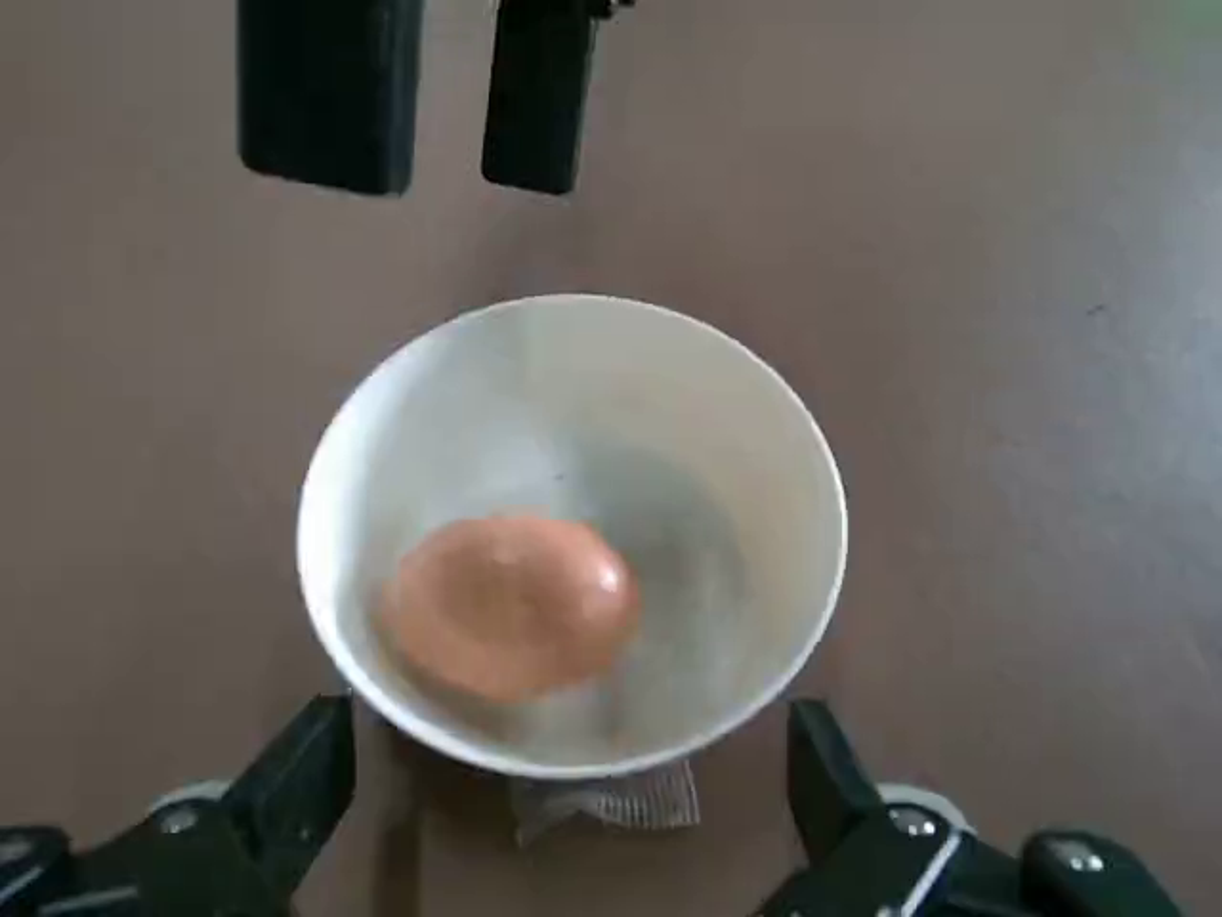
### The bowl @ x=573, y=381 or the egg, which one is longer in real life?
bowl

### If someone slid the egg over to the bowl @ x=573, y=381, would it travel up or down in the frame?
up

